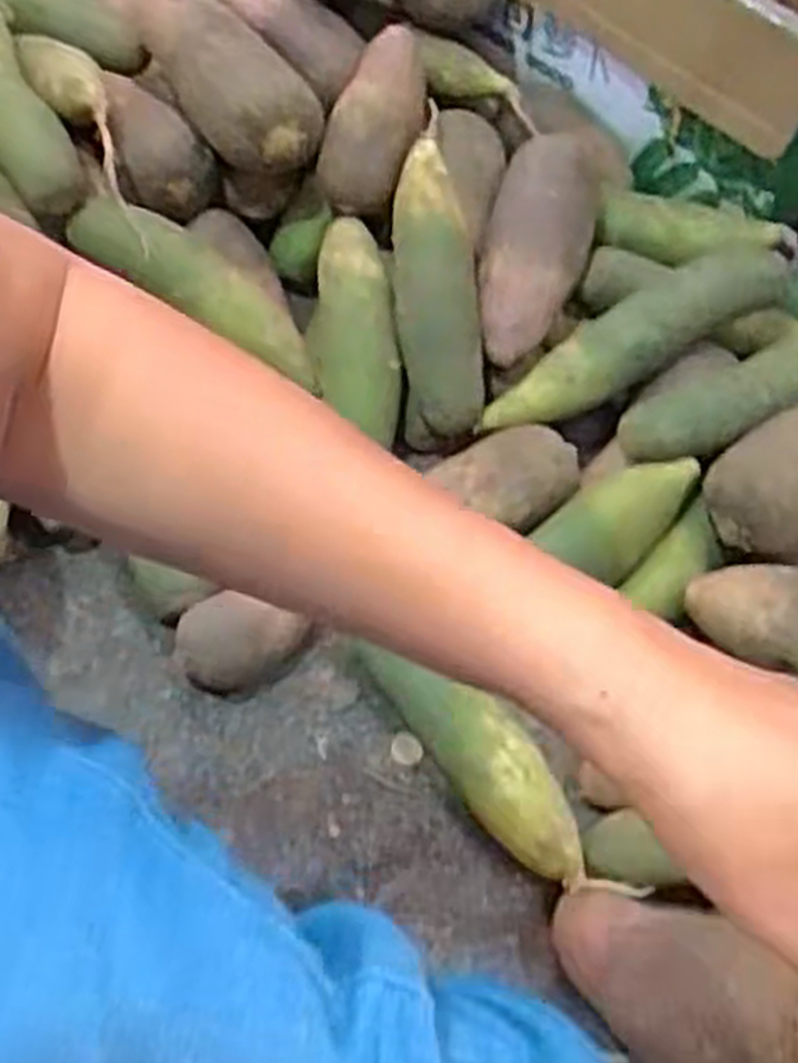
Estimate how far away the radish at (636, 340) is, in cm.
78.4
